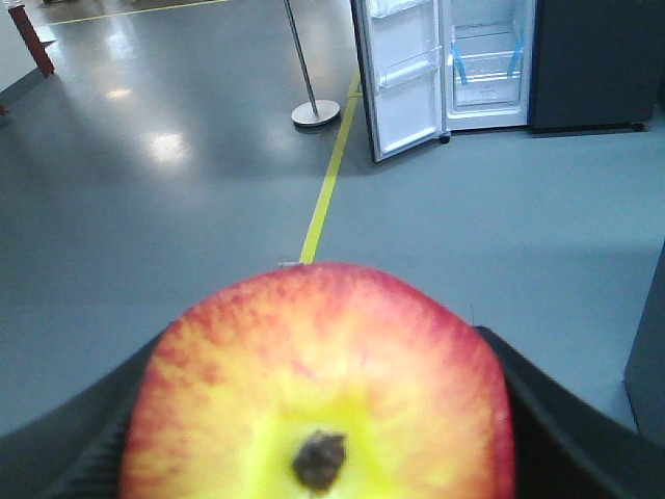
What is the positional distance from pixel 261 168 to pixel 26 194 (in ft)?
4.208

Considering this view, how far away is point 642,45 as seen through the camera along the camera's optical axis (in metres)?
1.962

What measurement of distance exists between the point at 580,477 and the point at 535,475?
14 millimetres

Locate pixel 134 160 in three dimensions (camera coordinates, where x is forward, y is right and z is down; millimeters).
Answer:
(2816, -1071, -403)

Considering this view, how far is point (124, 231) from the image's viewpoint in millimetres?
2288

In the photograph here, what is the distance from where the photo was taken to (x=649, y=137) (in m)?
2.106

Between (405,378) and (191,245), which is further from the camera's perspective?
(191,245)

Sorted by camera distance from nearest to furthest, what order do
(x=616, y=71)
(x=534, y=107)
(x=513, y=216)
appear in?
(x=513, y=216), (x=616, y=71), (x=534, y=107)

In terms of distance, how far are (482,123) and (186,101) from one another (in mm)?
1935

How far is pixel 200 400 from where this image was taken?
0.082 meters

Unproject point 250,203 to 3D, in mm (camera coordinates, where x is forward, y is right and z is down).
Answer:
(2279, -354, -138)

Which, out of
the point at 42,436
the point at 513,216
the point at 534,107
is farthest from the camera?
the point at 534,107

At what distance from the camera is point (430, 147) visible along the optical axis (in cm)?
236.7

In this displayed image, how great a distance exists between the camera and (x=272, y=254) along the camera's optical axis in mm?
1971

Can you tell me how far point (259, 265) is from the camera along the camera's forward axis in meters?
1.934

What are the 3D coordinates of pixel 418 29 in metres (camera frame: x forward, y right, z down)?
(1.994, 0.340, -0.794)

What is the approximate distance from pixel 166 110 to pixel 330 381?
3.454 meters

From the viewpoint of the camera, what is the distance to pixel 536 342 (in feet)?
4.793

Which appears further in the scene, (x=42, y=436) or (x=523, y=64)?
(x=523, y=64)

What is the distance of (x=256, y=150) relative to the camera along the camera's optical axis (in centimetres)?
265.9

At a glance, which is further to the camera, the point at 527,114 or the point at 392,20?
the point at 527,114

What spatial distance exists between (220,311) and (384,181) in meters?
2.157

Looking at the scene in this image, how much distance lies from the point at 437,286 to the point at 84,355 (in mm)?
1204
